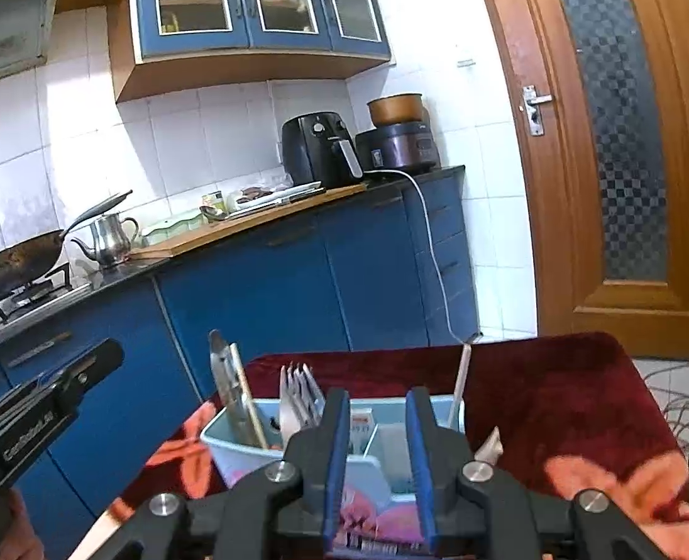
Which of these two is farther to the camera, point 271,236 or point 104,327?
point 271,236

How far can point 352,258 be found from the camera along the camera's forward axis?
1.123 meters

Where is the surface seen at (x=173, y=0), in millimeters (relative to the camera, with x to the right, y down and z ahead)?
(-526, -835, 845)

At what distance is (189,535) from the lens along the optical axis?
0.211ft

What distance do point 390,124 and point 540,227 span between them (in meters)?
0.691

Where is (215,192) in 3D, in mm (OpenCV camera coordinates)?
(-472, -320, 1326)

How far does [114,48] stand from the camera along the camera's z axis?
0.924 m

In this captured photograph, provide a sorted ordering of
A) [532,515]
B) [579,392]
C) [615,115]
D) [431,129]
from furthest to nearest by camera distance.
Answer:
1. [431,129]
2. [615,115]
3. [579,392]
4. [532,515]

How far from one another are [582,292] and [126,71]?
5.590 feet

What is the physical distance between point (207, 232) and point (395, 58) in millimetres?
1239

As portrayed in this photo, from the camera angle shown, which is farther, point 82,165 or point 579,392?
point 82,165

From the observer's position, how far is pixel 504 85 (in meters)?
1.234

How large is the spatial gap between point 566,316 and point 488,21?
3.897ft

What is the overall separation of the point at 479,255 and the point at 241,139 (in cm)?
108.9

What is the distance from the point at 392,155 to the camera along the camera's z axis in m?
1.411

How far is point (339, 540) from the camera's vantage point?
0.787 feet

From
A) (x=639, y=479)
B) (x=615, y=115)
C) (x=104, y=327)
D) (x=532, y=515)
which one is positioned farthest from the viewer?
(x=615, y=115)

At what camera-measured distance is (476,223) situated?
1.546m

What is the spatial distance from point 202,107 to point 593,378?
142.4 centimetres

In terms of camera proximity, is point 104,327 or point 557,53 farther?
point 557,53

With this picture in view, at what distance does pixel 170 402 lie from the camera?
75.6 cm

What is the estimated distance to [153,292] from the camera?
28.79 inches

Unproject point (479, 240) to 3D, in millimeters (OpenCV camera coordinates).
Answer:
(572, -171, 1563)
